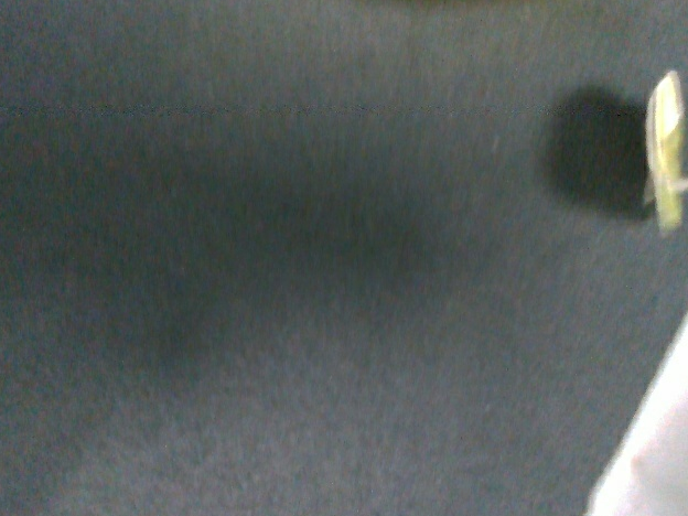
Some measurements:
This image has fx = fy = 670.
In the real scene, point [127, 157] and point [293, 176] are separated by 41 millimetres, point to point.
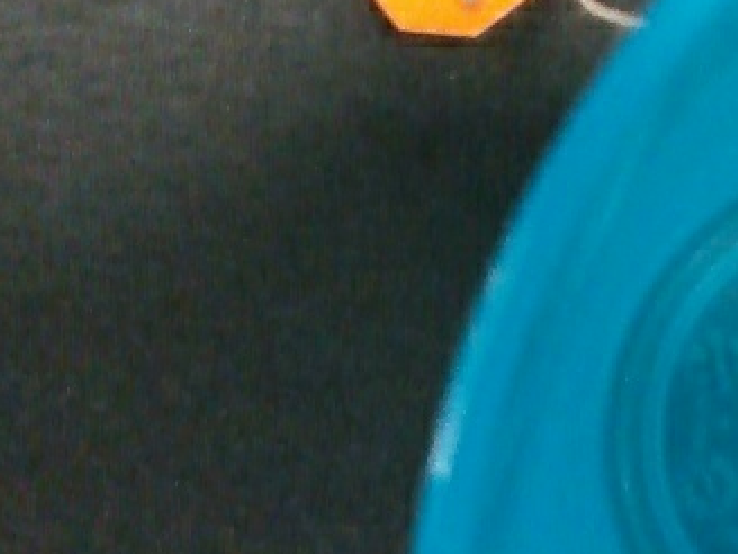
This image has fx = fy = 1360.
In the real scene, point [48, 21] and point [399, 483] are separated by 56 millimetres, point to point.
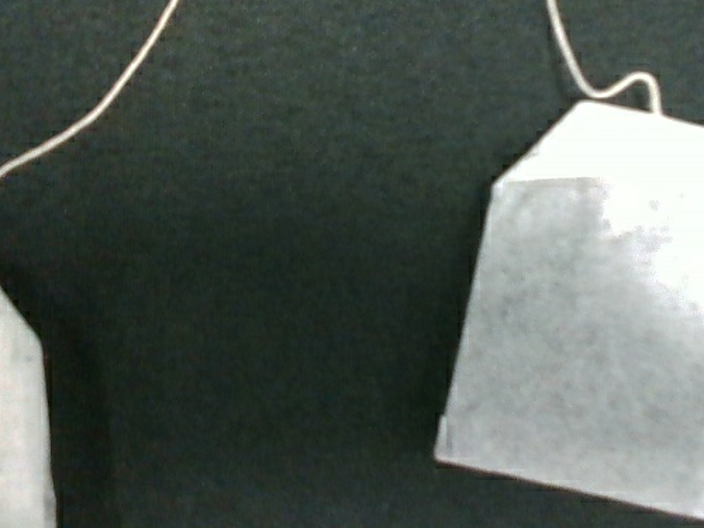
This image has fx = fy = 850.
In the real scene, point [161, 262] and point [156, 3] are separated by 41 millimetres, point to point.
